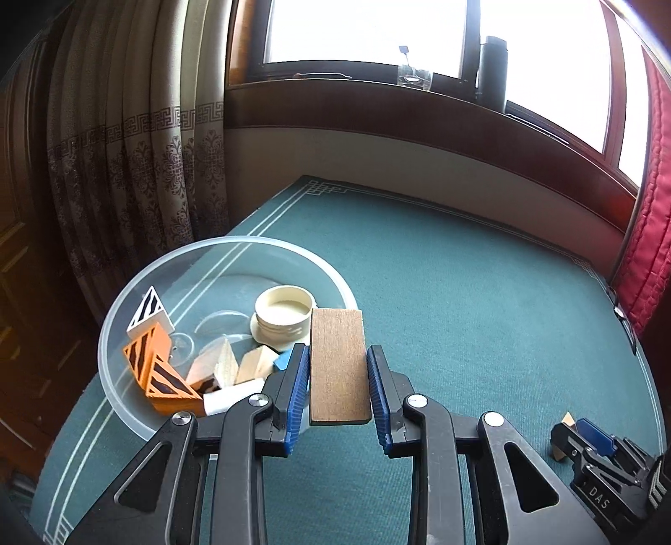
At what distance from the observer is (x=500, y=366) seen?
8.11 inches

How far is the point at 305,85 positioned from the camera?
412mm

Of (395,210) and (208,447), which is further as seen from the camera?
(395,210)

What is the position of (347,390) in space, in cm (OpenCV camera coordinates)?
(0.5, 4.8, 10.8)

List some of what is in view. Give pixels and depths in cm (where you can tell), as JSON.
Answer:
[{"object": "white striped wedge", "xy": [149, 315], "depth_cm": 17.5}, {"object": "glass", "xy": [414, 76]}, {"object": "flat brown wooden block", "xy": [338, 365], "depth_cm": 11.5}, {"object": "clear plastic bowl", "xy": [126, 294]}, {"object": "cream jar lid", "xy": [285, 312], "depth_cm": 21.1}, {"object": "dark flask", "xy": [492, 71]}]

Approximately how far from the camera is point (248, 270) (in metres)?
0.279

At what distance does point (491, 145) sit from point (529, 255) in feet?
0.750

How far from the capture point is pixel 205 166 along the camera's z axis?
51.8cm

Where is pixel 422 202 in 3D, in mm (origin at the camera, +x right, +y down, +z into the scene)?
(178, -165, 490)

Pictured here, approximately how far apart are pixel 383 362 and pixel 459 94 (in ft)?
1.880

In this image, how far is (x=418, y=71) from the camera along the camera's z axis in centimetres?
36.8

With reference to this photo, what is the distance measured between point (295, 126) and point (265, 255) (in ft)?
1.207

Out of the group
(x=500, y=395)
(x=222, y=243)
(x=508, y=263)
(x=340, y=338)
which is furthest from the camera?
(x=508, y=263)

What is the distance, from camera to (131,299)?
19.2 centimetres

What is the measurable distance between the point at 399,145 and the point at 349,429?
494mm

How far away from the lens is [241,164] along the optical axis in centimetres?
56.0

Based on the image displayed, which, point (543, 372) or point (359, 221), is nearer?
point (543, 372)

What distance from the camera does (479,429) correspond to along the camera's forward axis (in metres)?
0.067
